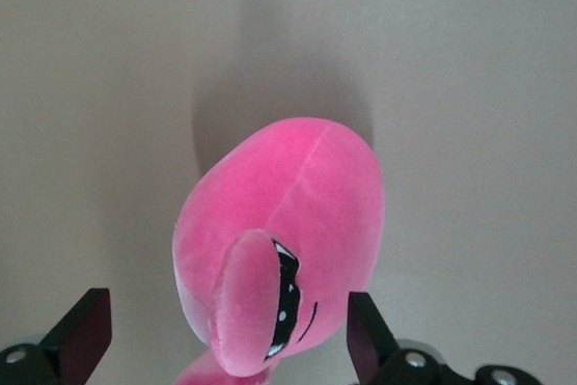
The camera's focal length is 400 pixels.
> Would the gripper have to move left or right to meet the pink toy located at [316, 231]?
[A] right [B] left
[A] right
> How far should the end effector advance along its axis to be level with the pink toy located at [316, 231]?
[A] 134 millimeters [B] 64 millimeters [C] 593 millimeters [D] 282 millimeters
[B] 64 millimeters
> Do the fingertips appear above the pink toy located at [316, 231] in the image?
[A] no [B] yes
[A] no
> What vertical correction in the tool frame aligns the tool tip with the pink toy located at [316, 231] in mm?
Up 19 millimeters
